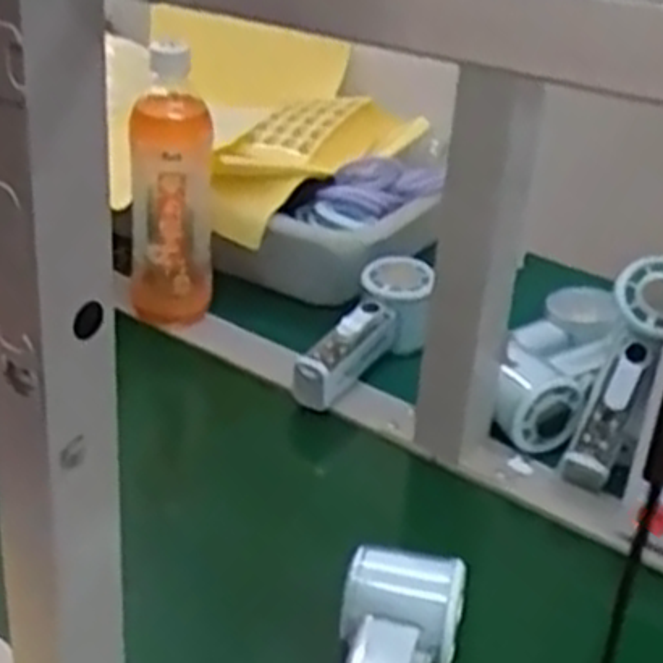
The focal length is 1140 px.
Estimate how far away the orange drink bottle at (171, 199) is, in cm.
85.6
